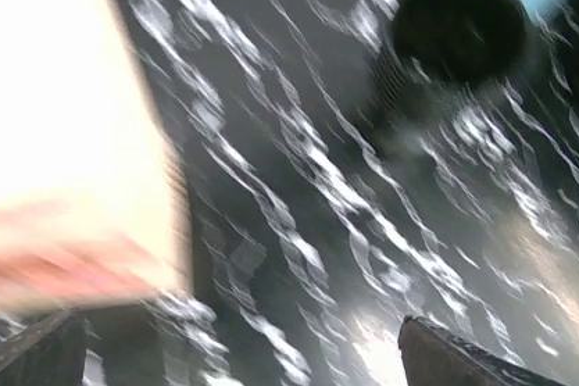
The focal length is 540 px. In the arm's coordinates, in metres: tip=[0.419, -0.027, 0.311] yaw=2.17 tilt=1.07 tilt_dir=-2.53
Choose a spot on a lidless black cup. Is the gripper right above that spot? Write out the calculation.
Lidless black cup: pixel (460, 39)
Spot straight below the gripper: (254, 358)
Offset right in the picture ≈ 0.143 m
Offset up in the picture ≈ 0.222 m
Picture right, in the arm's axes = (cos(yaw), sin(yaw)) = (cos(2.17), sin(2.17)) = (-0.564, 0.826)
Picture up, in the arm's axes = (-sin(yaw), cos(yaw)) = (-0.826, -0.564)
Move = offset right × picture right + offset up × picture up = 0.143 × (-0.564, 0.826) + 0.222 × (-0.826, -0.564) = (-0.264, -0.007) m
Target = tip + move = (0.419, -0.027) + (-0.264, -0.007) = (0.155, -0.034) m
Distance to move = √((-0.264)² + (-0.007)²) = 0.264 m
Lined up (within 0.02 m)? 0.264 ≥ 0.02, so no
